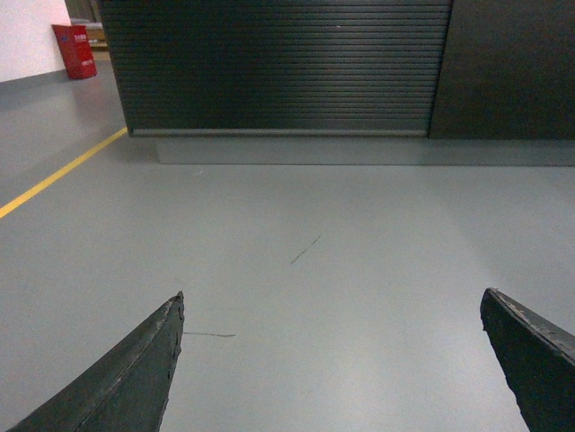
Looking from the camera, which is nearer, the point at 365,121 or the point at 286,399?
the point at 286,399

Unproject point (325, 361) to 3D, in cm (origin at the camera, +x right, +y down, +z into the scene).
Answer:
(6.8, 29.6, 77.4)

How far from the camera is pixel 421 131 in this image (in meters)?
1.565

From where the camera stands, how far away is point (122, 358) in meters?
0.077

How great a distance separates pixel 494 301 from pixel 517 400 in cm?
4.1

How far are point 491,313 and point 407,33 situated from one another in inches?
60.91

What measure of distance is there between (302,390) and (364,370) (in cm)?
13.8

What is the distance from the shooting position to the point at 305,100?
1.518 metres

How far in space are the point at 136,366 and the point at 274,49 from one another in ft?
5.031

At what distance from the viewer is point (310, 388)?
28.35 inches

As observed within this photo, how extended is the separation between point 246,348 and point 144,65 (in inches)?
49.52

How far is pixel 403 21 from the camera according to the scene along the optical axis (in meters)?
1.365

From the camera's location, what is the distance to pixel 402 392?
2.334 feet

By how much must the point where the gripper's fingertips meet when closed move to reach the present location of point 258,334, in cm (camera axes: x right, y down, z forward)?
(-9.2, 23.4, 73.6)

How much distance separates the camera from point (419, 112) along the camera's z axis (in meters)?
1.527

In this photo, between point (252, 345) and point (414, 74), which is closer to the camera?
point (252, 345)

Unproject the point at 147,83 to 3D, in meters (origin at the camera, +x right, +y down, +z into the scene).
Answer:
(-0.617, -0.593, 1.510)

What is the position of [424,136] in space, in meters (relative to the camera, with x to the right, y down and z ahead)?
(0.569, -0.383, 1.571)

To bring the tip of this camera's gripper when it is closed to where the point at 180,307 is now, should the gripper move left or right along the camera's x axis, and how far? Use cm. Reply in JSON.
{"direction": "left", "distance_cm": 4.1}

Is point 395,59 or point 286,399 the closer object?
point 286,399

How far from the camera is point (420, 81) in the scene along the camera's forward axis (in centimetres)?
146.7

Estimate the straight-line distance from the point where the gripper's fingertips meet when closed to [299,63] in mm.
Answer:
1507

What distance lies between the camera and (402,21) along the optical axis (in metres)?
1.365

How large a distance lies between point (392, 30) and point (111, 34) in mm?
1101

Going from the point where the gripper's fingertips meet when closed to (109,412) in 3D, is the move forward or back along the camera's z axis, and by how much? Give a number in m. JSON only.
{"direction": "back", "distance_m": 0.031}
